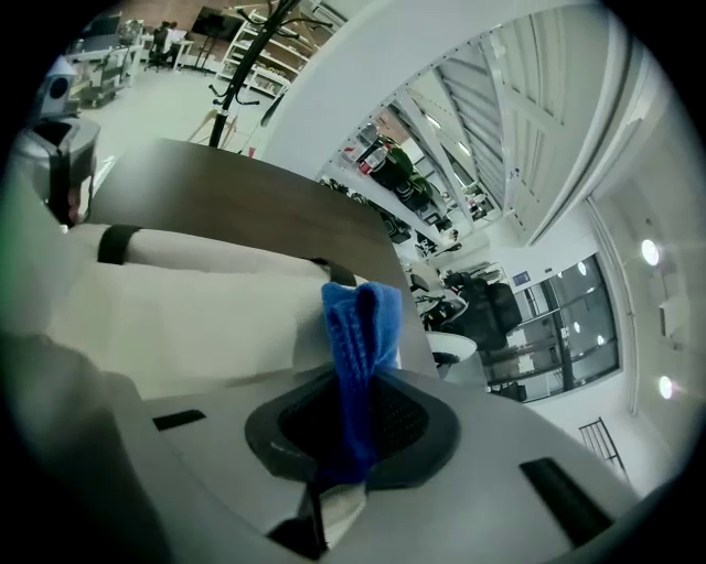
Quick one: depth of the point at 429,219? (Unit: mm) Around 1477 millimetres.
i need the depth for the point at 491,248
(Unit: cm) Maybe 399.1 centimetres.
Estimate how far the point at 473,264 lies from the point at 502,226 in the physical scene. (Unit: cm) It comes to 145.9 centimetres.
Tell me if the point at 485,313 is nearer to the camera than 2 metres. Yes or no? Yes
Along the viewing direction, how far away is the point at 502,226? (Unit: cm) The camera is 377.3 centimetres from the point at 502,226.
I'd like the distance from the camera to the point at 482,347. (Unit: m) Roughly 0.910 metres from the viewpoint.
